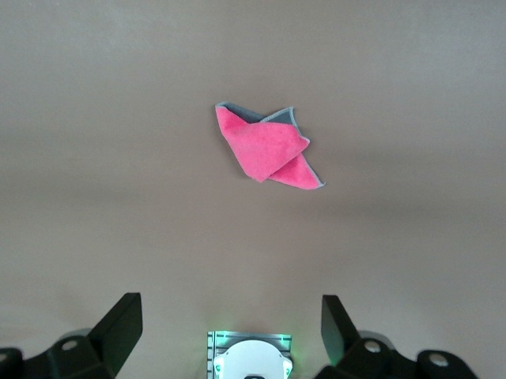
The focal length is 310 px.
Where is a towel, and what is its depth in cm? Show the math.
Pixel: (267, 145)
Opposite edges: (238, 160), (299, 130)
Size in the image = sqrt((299 - 238)**2 + (160 - 130)**2) = 68 px
Physical size ~ 11.3 cm
Depth = focal length * physical size / size in the image = 310 * 11.3 / 68 = 51.5 cm
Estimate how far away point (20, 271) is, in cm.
63.6
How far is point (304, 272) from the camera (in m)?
0.64
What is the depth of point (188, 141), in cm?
54.4
